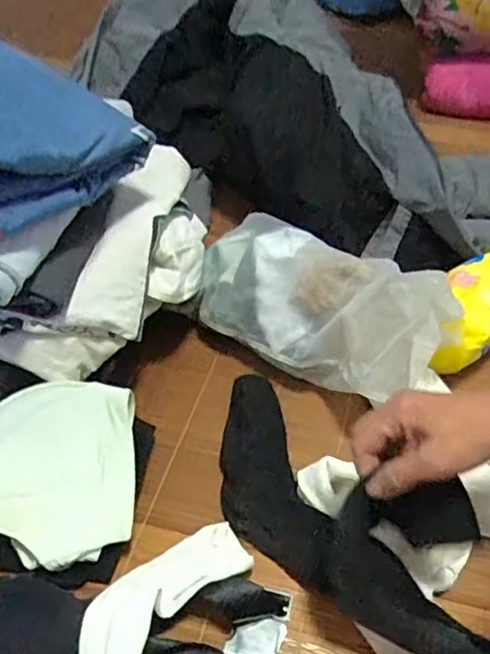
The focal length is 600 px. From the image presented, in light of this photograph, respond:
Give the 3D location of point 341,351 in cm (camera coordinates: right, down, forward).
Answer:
(9.5, 2.6, 58.1)

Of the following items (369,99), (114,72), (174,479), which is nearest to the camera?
(174,479)

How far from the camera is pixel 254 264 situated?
64.6 cm

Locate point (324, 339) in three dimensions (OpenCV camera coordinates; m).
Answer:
(0.081, 0.015, 0.595)

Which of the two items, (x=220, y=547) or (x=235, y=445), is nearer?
(x=220, y=547)

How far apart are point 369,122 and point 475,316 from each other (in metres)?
0.305

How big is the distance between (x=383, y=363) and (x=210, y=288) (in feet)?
0.714

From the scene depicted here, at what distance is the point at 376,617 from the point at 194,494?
0.207m

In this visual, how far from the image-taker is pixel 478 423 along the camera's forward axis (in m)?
0.363

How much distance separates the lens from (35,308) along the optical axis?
53.8 centimetres

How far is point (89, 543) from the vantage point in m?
0.476

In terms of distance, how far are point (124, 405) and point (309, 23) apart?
1.931ft

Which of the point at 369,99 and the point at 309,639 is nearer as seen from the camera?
the point at 309,639

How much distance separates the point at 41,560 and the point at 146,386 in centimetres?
21.9

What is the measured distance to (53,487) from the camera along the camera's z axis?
0.496m

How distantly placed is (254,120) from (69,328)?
1.497ft

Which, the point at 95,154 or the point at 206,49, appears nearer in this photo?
the point at 95,154

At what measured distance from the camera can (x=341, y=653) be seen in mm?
457

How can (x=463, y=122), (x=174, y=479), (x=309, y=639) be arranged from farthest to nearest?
(x=463, y=122)
(x=174, y=479)
(x=309, y=639)

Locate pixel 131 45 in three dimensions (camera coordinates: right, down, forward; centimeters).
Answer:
(-15.4, -38.5, 90.3)

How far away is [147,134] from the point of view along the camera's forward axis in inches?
21.31

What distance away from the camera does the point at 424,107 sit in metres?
1.124

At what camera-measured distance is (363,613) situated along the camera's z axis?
424 mm
